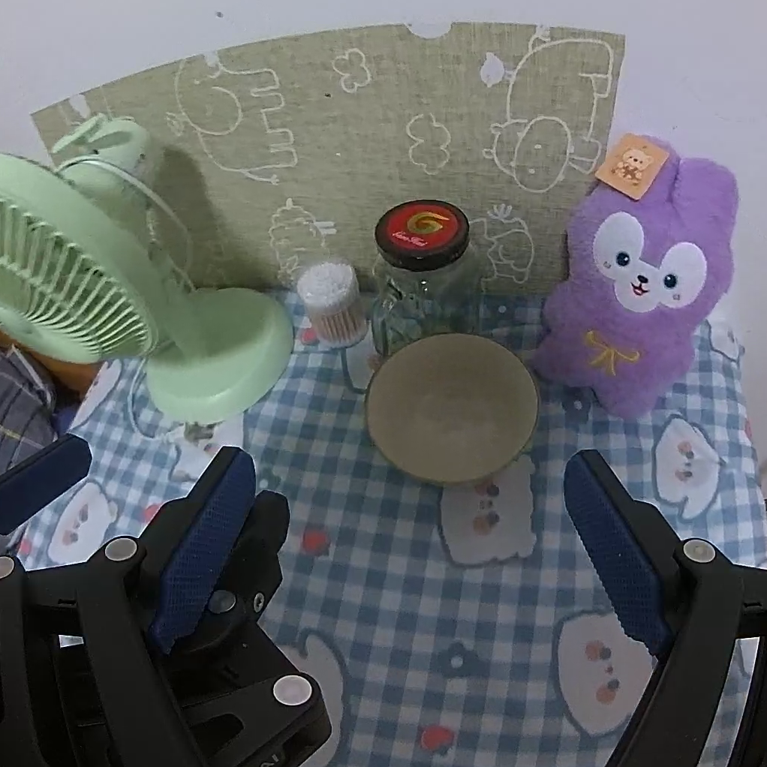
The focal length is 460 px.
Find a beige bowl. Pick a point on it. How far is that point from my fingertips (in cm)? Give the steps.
Where the fingertips would meet: pixel (412, 459), depth: about 12.9 cm
Beige bowl: pixel (451, 404), depth: about 36.8 cm
Ahead = object depth - fingertip depth = 36.8 - 12.9 = 23.9 cm
Right of the fingertips: about 3.3 cm
Down from the fingertips: about 2.2 cm
Total distance = sqrt(ahead^2 + right^2 + down^2) = sqrt(23.9^2 + 3.3^2 + 2.2^2) = 24.2 cm
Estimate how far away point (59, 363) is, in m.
0.778
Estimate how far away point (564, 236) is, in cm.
39.9
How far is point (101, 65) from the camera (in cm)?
31.1
